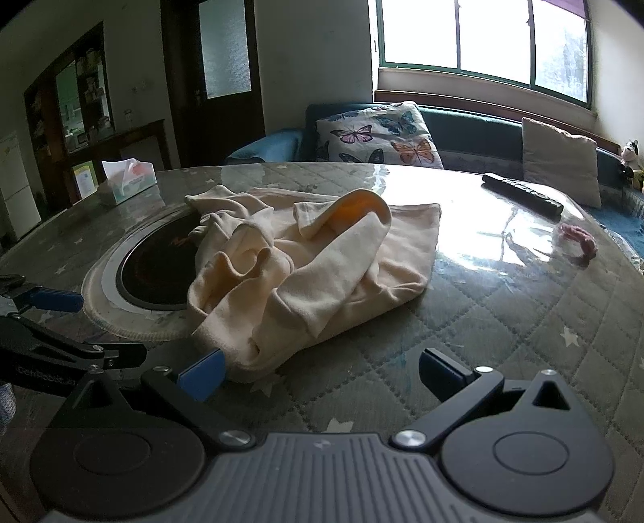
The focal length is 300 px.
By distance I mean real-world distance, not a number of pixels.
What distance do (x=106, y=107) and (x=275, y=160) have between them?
2.41 meters

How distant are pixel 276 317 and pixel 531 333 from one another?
197mm

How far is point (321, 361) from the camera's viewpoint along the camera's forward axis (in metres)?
0.19

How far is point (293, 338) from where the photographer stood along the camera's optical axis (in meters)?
0.17

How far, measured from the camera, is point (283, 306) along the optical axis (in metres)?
0.18

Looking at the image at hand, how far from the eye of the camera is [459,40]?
5.571ft

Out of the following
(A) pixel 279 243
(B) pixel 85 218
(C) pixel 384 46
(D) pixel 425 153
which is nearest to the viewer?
(A) pixel 279 243

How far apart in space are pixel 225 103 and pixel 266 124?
508 mm

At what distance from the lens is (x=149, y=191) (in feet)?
1.80

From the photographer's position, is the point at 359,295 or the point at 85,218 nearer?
the point at 359,295

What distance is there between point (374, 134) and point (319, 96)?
616mm

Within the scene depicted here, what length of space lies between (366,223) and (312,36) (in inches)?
77.05

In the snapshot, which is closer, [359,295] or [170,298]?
[359,295]

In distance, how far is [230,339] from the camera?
17.2cm

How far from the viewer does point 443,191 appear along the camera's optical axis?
1.436 feet

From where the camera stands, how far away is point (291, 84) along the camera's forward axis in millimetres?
1704

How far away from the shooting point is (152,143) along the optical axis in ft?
6.98

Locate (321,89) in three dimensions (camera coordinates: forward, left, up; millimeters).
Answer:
(1684, 1, 1259)

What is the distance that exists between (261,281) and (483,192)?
42.3 centimetres

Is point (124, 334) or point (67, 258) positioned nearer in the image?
point (124, 334)

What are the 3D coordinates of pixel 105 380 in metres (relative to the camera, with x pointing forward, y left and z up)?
(0.068, 0.064, -0.030)

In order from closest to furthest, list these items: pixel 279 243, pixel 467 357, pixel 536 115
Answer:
pixel 467 357 < pixel 279 243 < pixel 536 115

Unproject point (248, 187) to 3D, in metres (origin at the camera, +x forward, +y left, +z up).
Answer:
(0.484, 0.126, 0.158)
